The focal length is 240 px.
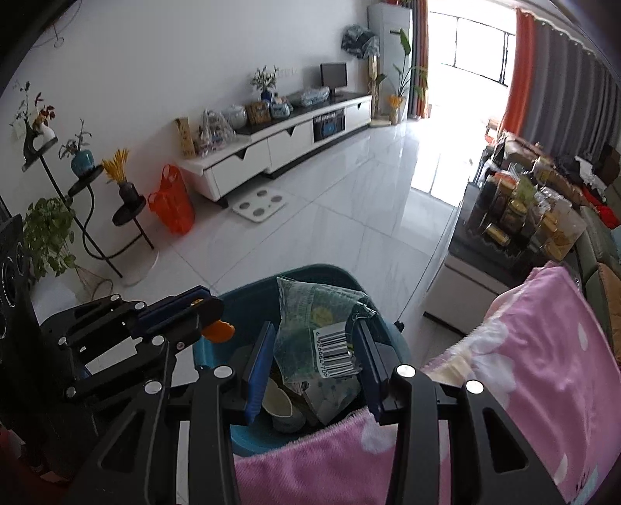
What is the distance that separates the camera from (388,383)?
0.07 metres

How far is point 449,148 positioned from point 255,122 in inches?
83.99

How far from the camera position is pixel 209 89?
1.20 meters

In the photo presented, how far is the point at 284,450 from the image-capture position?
0.428 feet

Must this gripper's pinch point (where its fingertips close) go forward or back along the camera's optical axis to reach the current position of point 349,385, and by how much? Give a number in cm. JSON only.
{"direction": "forward", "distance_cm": 18.5}

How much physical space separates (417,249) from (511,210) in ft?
2.00

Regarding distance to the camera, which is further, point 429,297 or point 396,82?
point 396,82

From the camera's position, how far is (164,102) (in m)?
1.02

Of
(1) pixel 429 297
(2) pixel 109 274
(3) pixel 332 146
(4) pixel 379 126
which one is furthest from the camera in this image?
(4) pixel 379 126

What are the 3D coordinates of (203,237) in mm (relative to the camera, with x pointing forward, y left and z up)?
(1343, 666, 188)

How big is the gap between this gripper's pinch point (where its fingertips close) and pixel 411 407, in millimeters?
79

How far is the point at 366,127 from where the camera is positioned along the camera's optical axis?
2.42 metres

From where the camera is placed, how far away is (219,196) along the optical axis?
1402mm

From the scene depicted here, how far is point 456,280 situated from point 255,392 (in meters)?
0.79

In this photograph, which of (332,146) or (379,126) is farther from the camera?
(379,126)

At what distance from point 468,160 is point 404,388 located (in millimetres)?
2820

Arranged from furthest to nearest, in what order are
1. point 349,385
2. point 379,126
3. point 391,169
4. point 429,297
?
1. point 379,126
2. point 391,169
3. point 429,297
4. point 349,385

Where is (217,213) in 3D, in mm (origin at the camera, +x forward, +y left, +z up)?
(1491, 642, 375)

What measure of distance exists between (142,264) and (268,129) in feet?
4.02

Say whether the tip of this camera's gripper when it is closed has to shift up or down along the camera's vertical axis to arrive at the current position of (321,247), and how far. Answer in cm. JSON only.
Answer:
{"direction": "up", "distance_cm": 14.9}

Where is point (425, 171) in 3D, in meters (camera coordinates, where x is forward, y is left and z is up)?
(1.794, -0.982, 0.852)

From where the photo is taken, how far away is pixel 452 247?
0.66m

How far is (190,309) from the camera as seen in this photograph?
0.12 meters

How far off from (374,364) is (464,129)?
403.9 cm

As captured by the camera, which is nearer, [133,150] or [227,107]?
[133,150]

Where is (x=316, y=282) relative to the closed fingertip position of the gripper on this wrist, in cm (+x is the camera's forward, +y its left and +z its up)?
(15.9, -0.3, 2.0)

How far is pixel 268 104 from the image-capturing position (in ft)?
4.80
